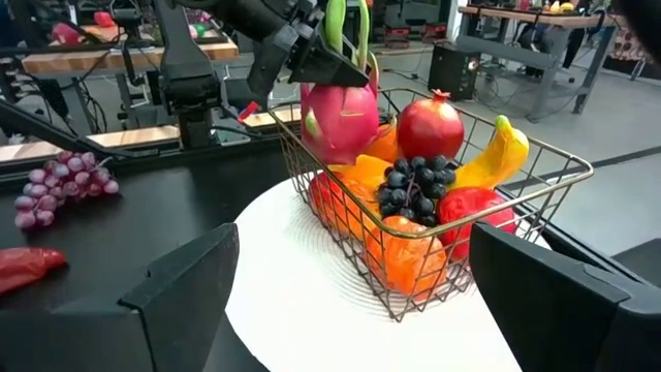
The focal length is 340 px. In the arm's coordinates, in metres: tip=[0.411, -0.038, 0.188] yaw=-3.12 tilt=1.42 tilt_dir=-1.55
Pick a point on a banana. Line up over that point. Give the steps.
Banana: pixel (499, 155)
Spot straight below the gripper: below the picture
Gap right in the picture ≈ 0.156 m
Gap up in the picture ≈ 0.212 m
Picture right, in the arm's axes = (cos(yaw), sin(yaw)) = (cos(-3.12), sin(-3.12)) = (-1.000, -0.022)
Picture up, in the arm's axes = (-sin(yaw), cos(yaw)) = (0.022, -1.000)
Move = gap right * picture right + gap up * picture up = 0.156 * (-1.000, -0.022) + 0.212 * (0.022, -1.000) = (-0.151, -0.215) m
Target = tip + move = (0.411, -0.038) + (-0.151, -0.215) = (0.260, -0.253) m
Distance to move = sqrt((-0.151)^2 + (-0.215)^2) = 0.263 m
Lined up to begin with (within 0.02 m)? 0.263 >= 0.02, so no
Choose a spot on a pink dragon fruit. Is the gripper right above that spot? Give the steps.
Pink dragon fruit: pixel (339, 118)
Spot straight below the gripper: below the picture
Gap right in the picture ≈ 0.000 m
Gap up in the picture ≈ 0.231 m
Picture right, in the arm's axes = (cos(yaw), sin(yaw)) = (cos(-3.12), sin(-3.12)) = (-1.000, -0.022)
Picture up, in the arm's axes = (-sin(yaw), cos(yaw)) = (0.022, -1.000)
Move = gap right * picture right + gap up * picture up = 0.000 * (-1.000, -0.022) + 0.231 * (0.022, -1.000) = (0.005, -0.231) m
Target = tip + move = (0.411, -0.038) + (0.005, -0.231) = (0.416, -0.269) m
Distance to move = sqrt(0.005^2 + (-0.231)^2) = 0.231 m
Lined up (within 0.02 m)? 0.231 >= 0.02, so no
